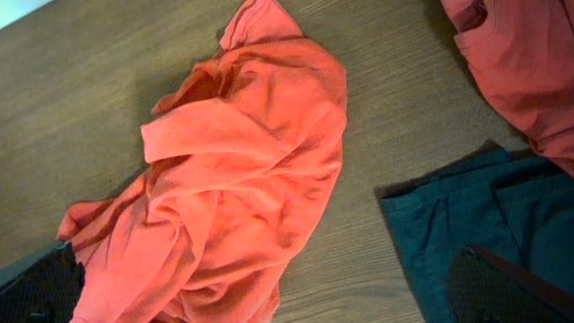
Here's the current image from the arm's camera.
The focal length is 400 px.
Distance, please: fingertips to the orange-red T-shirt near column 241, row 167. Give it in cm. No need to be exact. 24 cm
